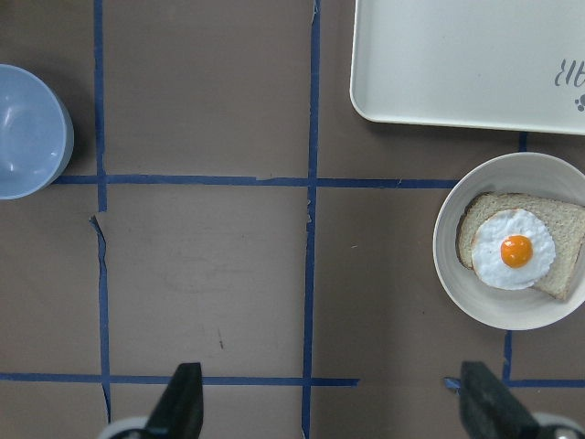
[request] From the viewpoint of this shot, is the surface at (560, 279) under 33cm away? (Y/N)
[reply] N
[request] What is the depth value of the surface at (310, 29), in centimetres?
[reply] 47.5cm
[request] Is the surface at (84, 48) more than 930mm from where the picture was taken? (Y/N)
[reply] N
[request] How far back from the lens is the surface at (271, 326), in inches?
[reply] 20.0in
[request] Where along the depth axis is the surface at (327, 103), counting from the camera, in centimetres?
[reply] 48.3cm
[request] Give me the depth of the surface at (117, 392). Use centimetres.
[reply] 51.5cm
